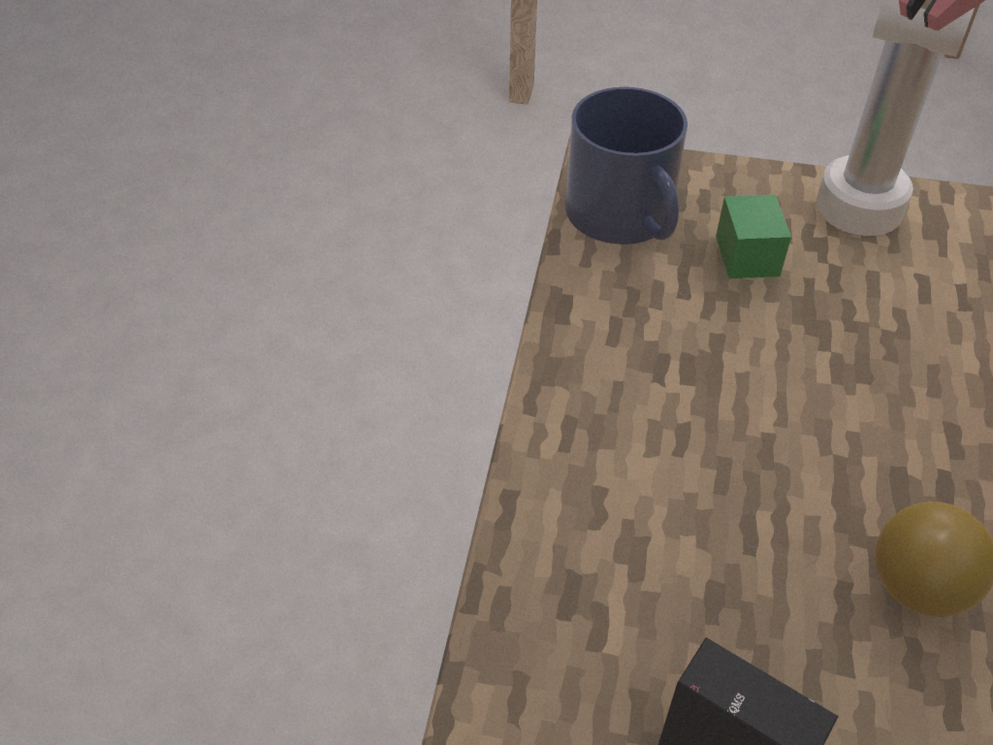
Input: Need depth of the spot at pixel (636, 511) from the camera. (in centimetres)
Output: approx. 68.4 cm
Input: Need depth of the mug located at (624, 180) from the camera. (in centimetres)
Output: approx. 80.6 cm
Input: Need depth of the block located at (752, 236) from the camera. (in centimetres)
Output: approx. 80.0 cm
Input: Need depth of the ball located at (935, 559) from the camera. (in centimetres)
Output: approx. 59.4 cm
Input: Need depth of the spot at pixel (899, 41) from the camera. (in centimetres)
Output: approx. 75.0 cm
